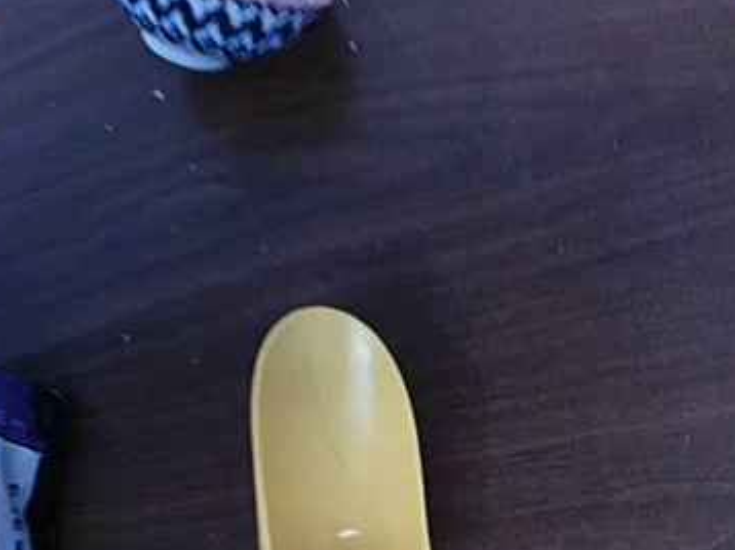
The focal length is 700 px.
[request] Estimate the camera's range to point column 699, row 120. A rough figure will do. Reply in plain English.
[reply] Around 31 centimeters.
[request] What's the camera depth reading for point column 401, row 9? A rough figure will do. Reply in plain English.
[reply] Point column 401, row 9 sits about 36 centimeters away.
[request] Quick one: point column 690, row 542 or point column 450, row 99, which is farther out from the camera? Reply in plain English.
[reply] That's point column 450, row 99.
[request] camera to point column 473, row 380 distance pls
A rough figure will do. Reply in plain English.
[reply] About 28 centimeters.
[request] Tell me how far into the scene point column 263, row 454 sits, measured from the camera. A rough figure will do. Reply in plain English.
[reply] It's 23 centimeters away.
